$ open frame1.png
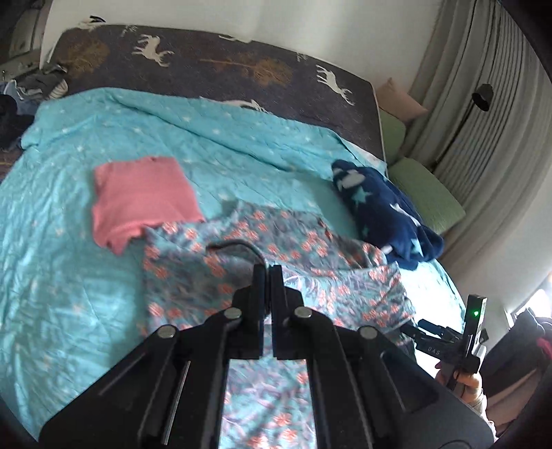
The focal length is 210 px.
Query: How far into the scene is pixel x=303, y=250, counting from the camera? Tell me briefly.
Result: Pixel x=303, y=250 is at a depth of 0.359 metres.
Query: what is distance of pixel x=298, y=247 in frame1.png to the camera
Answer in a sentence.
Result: The camera sees pixel x=298, y=247 in frame1.png at a depth of 0.359 metres.
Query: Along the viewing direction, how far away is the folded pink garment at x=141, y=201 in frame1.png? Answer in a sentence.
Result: From where the picture was taken, the folded pink garment at x=141, y=201 in frame1.png is about 0.295 metres away.
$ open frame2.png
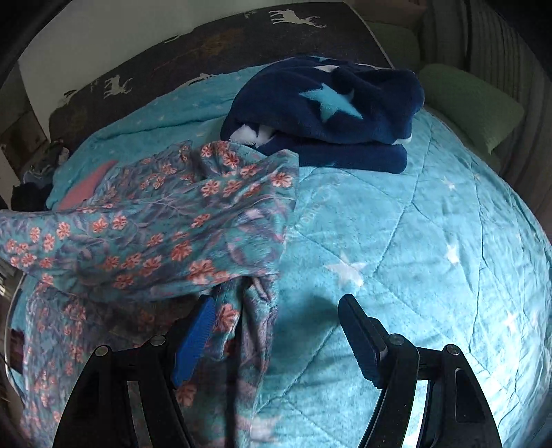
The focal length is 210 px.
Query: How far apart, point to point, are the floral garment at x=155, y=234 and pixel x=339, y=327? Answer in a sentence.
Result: The distance of the floral garment at x=155, y=234 from pixel x=339, y=327 is about 0.150 metres.
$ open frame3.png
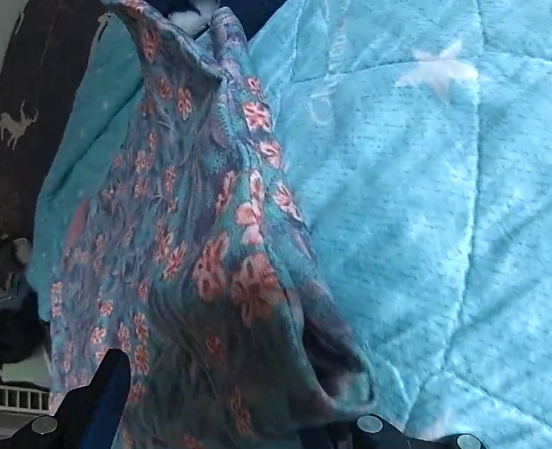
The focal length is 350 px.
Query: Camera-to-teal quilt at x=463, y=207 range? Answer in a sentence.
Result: The distance from the camera to the teal quilt at x=463, y=207 is 0.087 metres.
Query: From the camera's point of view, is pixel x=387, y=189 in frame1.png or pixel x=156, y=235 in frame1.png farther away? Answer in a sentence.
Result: Depth comparison of pixel x=156, y=235 in frame1.png and pixel x=387, y=189 in frame1.png: the farther is pixel x=387, y=189 in frame1.png.
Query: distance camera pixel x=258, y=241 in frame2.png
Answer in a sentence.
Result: In camera coordinates, pixel x=258, y=241 in frame2.png has a depth of 0.126 metres.
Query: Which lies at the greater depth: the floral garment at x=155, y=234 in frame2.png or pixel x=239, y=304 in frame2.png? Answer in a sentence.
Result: Of the two, the floral garment at x=155, y=234 in frame2.png and pixel x=239, y=304 in frame2.png, the farther is the floral garment at x=155, y=234 in frame2.png.
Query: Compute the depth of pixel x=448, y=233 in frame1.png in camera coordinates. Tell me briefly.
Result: The scene depth at pixel x=448, y=233 in frame1.png is 0.935 metres.
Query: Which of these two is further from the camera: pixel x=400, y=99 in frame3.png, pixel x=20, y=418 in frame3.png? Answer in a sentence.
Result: As for pixel x=400, y=99 in frame3.png and pixel x=20, y=418 in frame3.png, the farther away is pixel x=20, y=418 in frame3.png.
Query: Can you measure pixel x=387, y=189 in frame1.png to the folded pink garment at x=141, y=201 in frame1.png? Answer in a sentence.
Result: The actual distance between pixel x=387, y=189 in frame1.png and the folded pink garment at x=141, y=201 in frame1.png is close to 0.537 metres.
